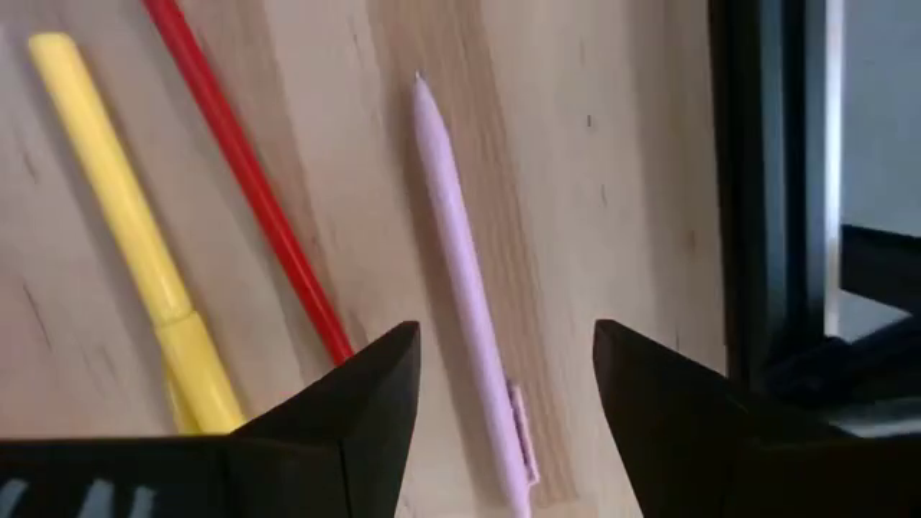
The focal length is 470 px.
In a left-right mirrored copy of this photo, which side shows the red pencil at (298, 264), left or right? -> right
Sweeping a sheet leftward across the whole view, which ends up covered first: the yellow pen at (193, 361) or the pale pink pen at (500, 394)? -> the pale pink pen
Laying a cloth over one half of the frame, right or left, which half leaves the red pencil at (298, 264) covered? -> left
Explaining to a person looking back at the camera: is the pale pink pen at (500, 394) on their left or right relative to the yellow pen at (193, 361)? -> left
